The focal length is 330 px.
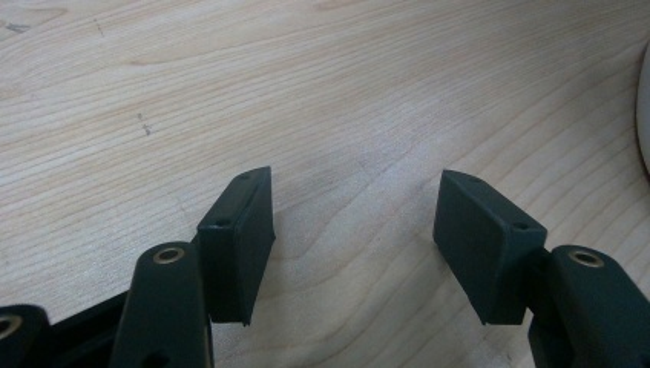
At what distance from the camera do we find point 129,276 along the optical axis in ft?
0.33

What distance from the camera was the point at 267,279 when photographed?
102mm

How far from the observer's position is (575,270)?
62mm

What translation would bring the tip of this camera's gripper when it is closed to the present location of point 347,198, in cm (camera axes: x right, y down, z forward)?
(-0.2, -0.2, 0.4)

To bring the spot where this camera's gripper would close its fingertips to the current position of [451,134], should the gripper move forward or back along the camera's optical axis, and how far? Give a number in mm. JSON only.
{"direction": "forward", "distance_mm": 20}

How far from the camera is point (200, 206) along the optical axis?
0.11m

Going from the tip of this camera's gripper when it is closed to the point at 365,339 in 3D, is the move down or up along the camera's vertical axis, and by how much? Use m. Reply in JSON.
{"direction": "down", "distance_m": 0.037}

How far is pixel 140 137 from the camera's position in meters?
0.12

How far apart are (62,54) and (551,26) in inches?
9.27

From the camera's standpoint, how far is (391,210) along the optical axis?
0.380 ft

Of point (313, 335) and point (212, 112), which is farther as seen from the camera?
point (212, 112)

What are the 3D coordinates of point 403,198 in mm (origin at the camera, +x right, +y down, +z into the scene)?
(28, 5, 118)

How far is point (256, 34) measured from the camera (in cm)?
15.7

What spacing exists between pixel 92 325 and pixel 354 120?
105 mm

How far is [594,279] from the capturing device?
0.197ft

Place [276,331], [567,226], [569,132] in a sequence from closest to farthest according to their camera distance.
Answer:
[276,331], [567,226], [569,132]

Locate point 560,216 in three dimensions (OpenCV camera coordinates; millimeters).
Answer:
(84, 12, 118)

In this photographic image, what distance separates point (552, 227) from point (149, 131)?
0.15 metres

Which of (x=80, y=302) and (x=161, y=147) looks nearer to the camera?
(x=80, y=302)

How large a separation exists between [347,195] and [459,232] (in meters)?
0.04

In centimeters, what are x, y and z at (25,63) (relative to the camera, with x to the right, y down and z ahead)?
(-12.7, -5.1, 14.0)

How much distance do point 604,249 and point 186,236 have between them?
0.14 m

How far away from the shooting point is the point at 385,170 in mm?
124

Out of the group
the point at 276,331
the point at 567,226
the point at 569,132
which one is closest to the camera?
the point at 276,331

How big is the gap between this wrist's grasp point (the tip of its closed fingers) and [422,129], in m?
0.05

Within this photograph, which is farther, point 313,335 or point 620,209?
point 620,209

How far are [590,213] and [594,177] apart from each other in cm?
1.7
